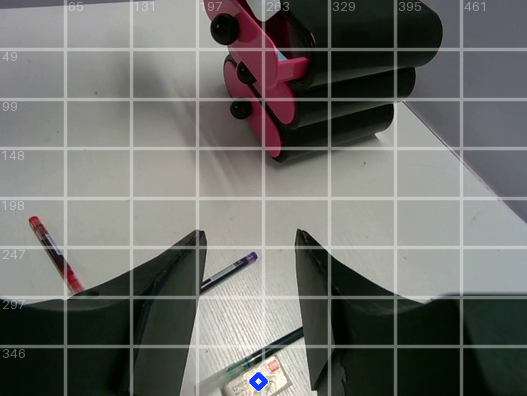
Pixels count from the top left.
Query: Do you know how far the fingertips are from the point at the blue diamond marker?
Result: I'd put it at 197 mm.
